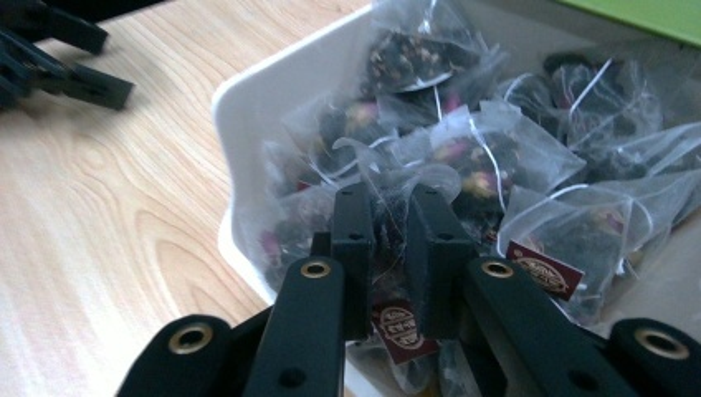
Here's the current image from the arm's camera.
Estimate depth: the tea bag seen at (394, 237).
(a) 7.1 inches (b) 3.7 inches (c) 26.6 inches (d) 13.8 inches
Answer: (b)
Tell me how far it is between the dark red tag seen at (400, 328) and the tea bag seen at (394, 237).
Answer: 0.9 inches.
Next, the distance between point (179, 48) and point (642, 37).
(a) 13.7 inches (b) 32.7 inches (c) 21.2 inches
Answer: (a)
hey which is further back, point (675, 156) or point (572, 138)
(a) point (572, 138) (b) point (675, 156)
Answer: (a)
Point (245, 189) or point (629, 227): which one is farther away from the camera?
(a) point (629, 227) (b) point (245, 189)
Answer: (b)
